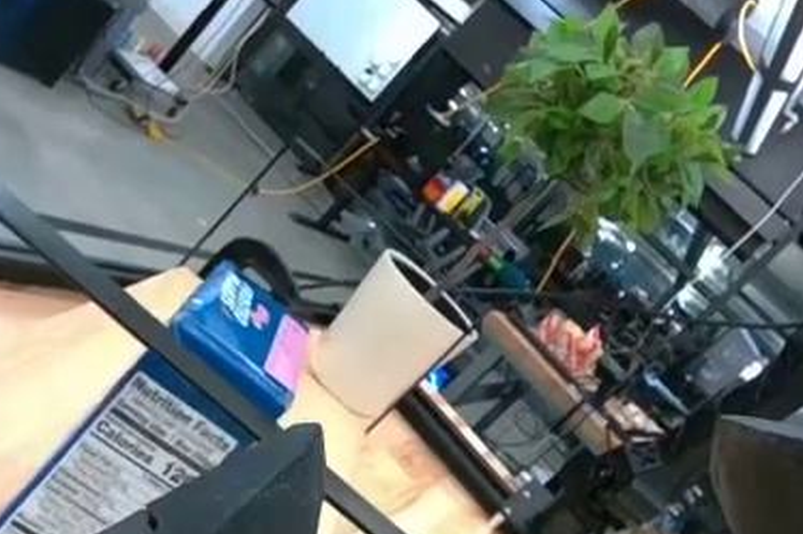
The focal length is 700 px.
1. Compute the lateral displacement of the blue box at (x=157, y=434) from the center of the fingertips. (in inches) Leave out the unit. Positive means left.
3.7
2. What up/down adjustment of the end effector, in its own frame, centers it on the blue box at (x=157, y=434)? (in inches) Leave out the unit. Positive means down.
1.5
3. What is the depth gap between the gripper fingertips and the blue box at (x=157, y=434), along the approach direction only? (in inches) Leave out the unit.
3.0
